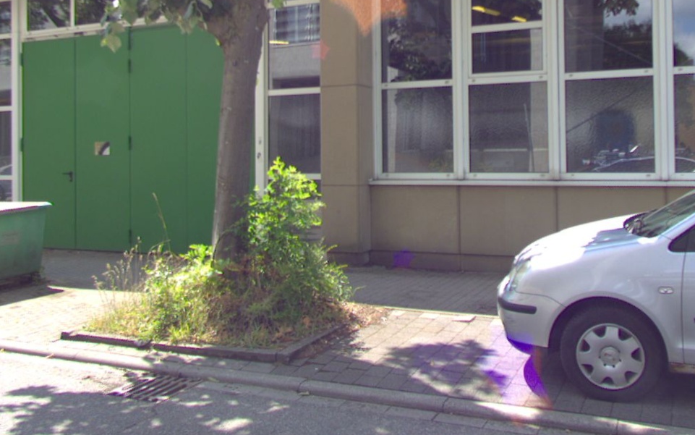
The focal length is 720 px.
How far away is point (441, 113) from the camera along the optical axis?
899 cm

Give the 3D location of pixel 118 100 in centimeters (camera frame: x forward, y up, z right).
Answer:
(1111, 177, -355)

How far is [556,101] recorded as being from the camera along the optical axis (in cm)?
833

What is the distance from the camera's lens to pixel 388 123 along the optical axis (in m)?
9.59

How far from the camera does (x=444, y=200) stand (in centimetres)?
890

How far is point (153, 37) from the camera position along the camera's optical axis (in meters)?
10.7

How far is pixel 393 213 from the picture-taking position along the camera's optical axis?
9196 mm

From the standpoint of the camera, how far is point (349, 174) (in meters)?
9.03

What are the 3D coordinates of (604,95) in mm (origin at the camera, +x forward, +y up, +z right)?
(8179, 1358, 2957)

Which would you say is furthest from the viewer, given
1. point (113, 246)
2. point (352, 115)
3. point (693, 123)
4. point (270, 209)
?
point (113, 246)

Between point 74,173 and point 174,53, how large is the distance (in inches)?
104

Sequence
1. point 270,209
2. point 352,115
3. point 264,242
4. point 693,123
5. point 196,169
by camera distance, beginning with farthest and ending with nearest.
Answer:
1. point 196,169
2. point 352,115
3. point 693,123
4. point 264,242
5. point 270,209

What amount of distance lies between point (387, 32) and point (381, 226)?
2560 mm

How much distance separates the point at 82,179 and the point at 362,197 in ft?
16.5

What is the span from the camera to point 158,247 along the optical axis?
11.0 metres

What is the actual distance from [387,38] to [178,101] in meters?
3.32

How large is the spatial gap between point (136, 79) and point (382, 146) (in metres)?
4.19

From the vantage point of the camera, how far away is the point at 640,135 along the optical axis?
8053 mm

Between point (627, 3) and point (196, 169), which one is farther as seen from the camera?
point (627, 3)

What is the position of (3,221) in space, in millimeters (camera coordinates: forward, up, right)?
(8257, -38, -3895)

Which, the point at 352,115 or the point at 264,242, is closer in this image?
the point at 264,242

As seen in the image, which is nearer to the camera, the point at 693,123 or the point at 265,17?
the point at 265,17

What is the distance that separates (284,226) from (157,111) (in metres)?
5.65
